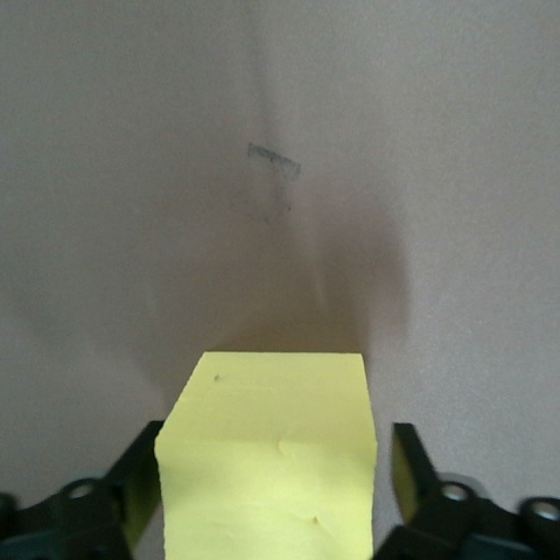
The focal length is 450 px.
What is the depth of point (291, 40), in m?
0.148
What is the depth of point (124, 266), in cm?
17.0
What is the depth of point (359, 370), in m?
0.161
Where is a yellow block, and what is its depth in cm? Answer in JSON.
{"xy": [265, 443], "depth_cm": 11.4}
